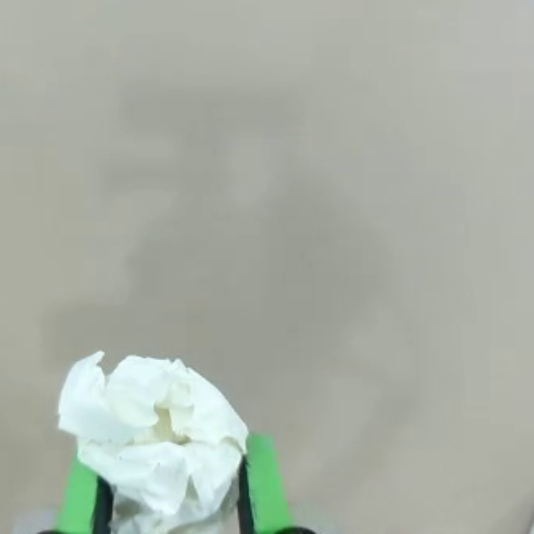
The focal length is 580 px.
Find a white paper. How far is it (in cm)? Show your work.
Pixel: (156, 428)
Endpoints: (94, 470), (233, 408)
Span in pixels = √((233 − 94)² + (470 − 408)²) = 152 px
Actual span ≈ 3.4 cm
Distance = focal length × actual span ÷ span in pixels = 580 × 3.4 ÷ 152 = 13.0 cm
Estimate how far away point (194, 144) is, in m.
0.263
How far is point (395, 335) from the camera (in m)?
0.283
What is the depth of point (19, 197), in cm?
26.7
